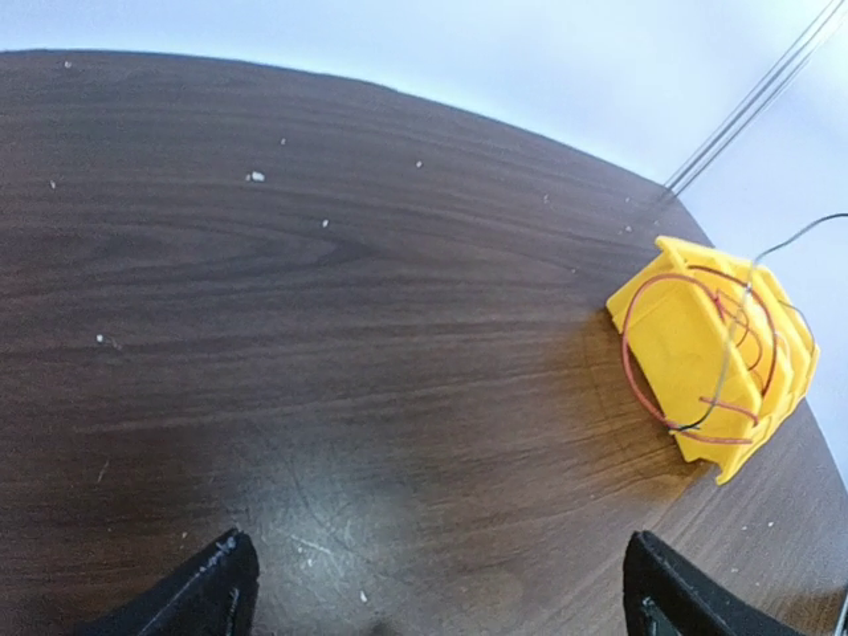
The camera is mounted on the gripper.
The distance separating the yellow bin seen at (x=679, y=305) from the fingertips is 272 millimetres.
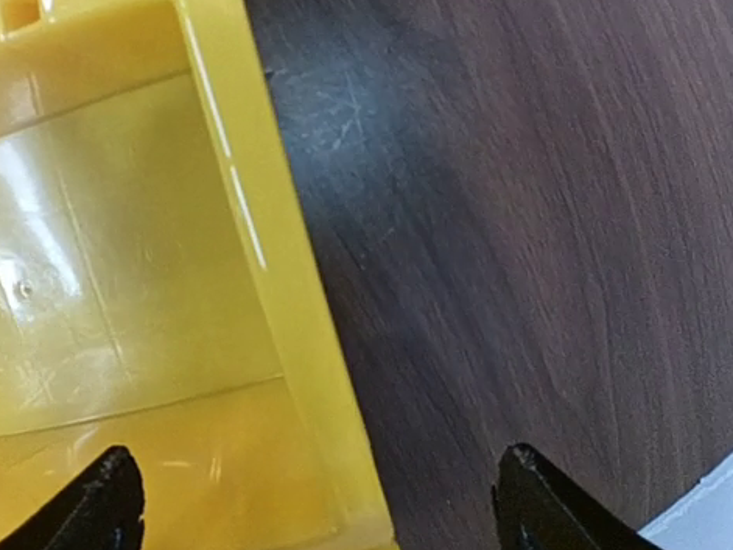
The distance separating the yellow bin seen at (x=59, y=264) from the fingertips is 107 millimetres.
